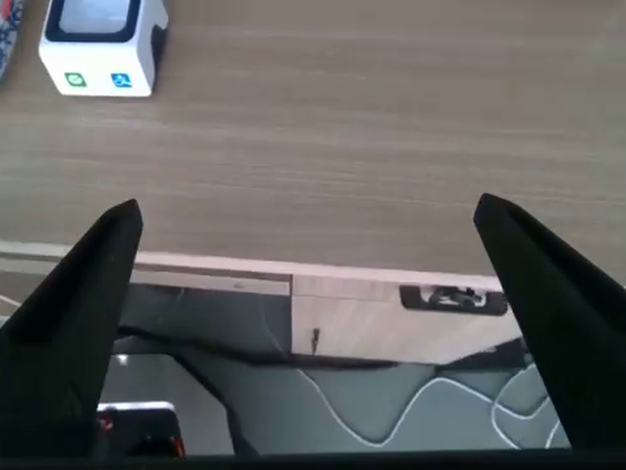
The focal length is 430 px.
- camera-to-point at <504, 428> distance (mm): 883
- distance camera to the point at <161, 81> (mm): 420
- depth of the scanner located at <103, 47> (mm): 352
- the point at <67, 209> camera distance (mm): 350
